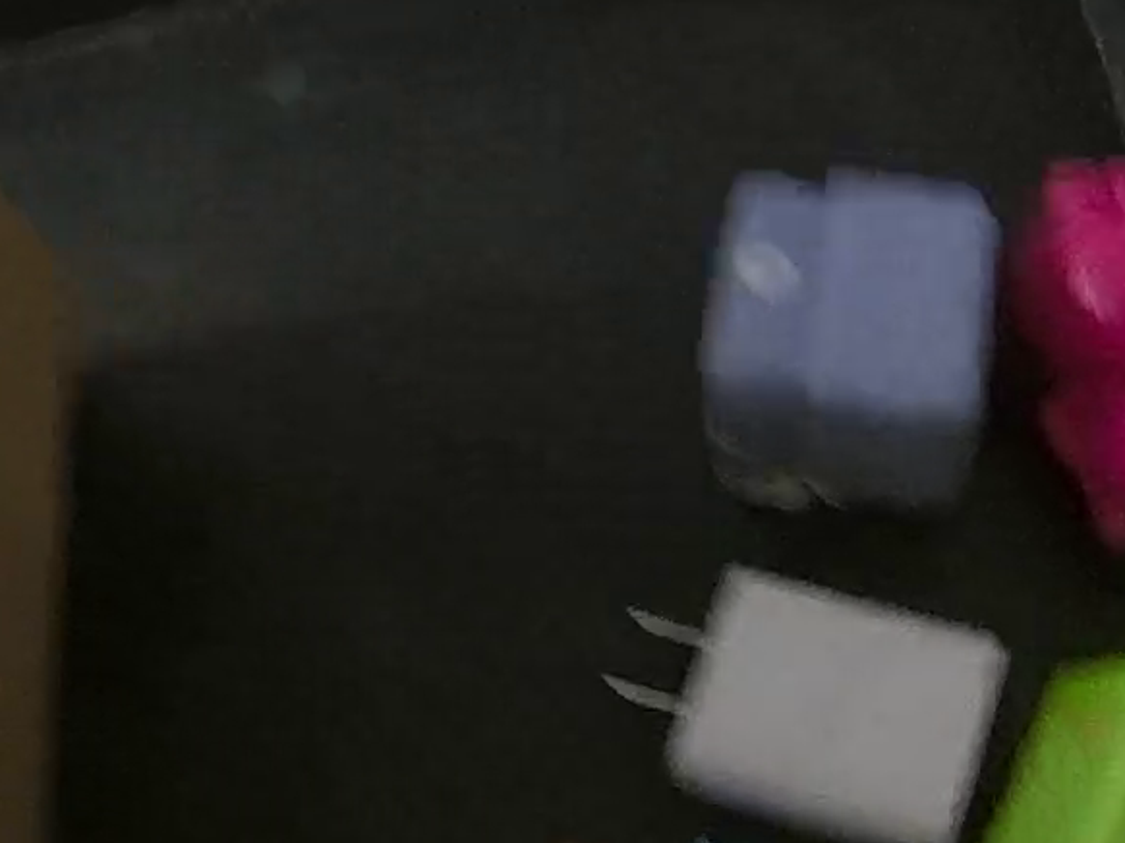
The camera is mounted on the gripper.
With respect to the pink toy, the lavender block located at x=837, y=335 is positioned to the left in the frame.
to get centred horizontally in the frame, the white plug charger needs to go left.
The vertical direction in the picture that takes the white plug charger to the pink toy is up.
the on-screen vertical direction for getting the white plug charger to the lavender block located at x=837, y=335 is up
